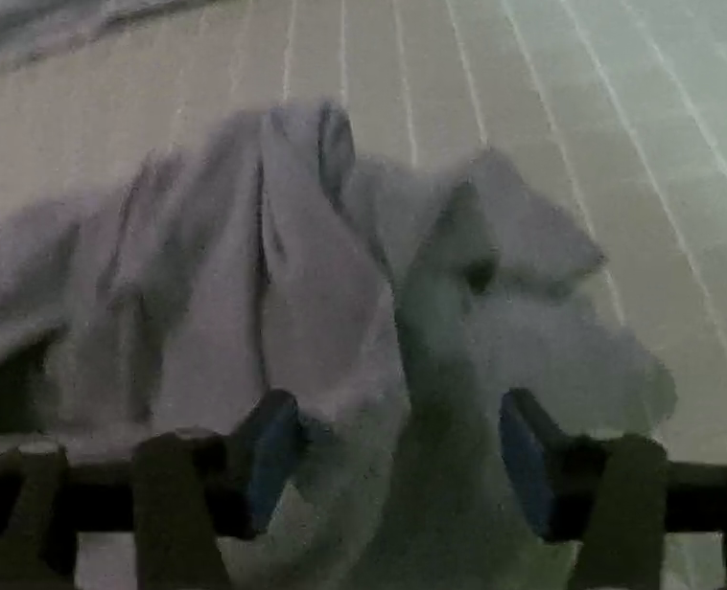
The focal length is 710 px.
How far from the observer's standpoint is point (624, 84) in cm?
36.9

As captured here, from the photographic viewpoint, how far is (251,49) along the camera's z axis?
1.582 ft

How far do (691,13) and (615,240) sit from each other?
0.670 ft

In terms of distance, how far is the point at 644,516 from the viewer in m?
0.07

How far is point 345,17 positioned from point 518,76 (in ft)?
0.49

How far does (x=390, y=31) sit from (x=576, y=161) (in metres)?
0.18

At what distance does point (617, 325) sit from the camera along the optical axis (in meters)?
0.28

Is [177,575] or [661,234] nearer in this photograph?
[177,575]

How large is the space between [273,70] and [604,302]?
0.28m

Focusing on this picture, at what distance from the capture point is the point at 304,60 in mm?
458

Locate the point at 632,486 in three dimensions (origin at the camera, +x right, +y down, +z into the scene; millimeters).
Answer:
(32, 23, 80)

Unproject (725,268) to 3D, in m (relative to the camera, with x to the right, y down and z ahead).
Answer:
(0.155, -0.009, 0.282)

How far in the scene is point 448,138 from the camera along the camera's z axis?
0.37 meters

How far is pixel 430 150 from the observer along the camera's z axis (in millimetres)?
372

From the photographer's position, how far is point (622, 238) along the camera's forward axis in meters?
0.30

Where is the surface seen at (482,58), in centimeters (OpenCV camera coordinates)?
(7.1, -14.2, 41.3)

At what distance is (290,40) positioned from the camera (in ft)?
1.57

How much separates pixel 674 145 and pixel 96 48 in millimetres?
460

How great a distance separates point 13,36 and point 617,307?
578mm
